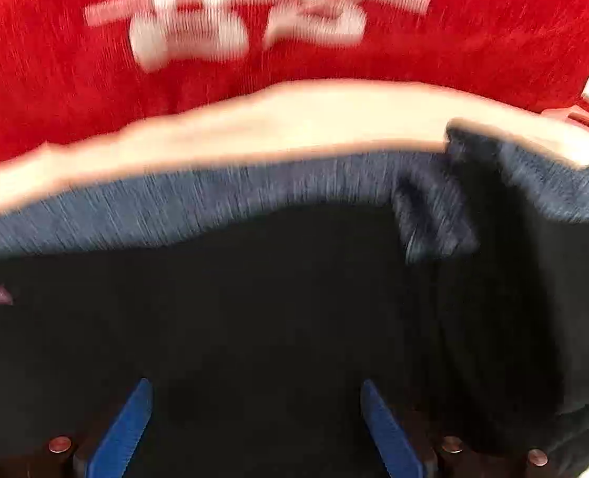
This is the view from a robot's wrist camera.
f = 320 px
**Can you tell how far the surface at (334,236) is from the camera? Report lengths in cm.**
approx. 13 cm

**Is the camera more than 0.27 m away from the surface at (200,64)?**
no

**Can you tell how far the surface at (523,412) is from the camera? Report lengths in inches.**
approx. 3 in

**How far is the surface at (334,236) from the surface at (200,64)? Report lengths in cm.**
approx. 11 cm

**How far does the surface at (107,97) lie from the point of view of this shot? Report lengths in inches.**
approx. 6 in

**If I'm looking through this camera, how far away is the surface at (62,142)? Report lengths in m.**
approx. 0.16 m

